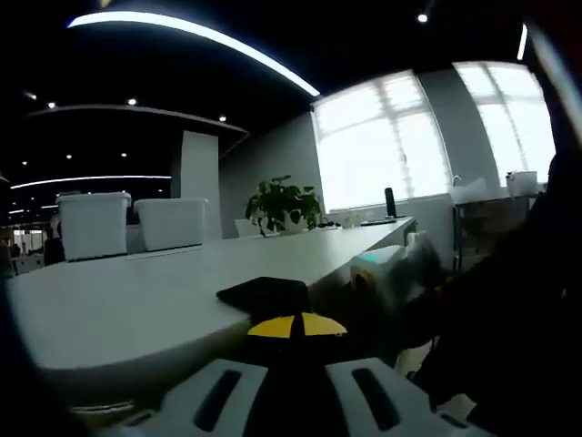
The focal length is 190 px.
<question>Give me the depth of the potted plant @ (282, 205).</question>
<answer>100.8 cm</answer>
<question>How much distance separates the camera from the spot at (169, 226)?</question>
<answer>77.9 cm</answer>
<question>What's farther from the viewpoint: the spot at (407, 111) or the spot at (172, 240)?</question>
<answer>The spot at (407, 111)</answer>
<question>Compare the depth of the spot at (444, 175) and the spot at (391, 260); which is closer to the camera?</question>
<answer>The spot at (391, 260)</answer>
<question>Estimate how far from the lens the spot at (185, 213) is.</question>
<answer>84.2 cm</answer>
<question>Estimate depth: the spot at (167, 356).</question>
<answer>5.8 cm</answer>
